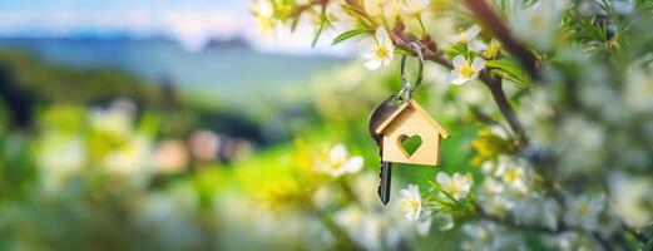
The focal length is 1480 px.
> Which spans more at its longest, the key ring near column 404, row 77 or the key near column 379, row 139?
the key
> Jaw opening for the wooden house keychain near column 404, row 129? A rough figure will do. Spell it out.
four centimetres
> Judging by the image, how wide do you think the house-shaped keychain near column 411, row 131 is? A rough figure will do. Spell it out.
three centimetres
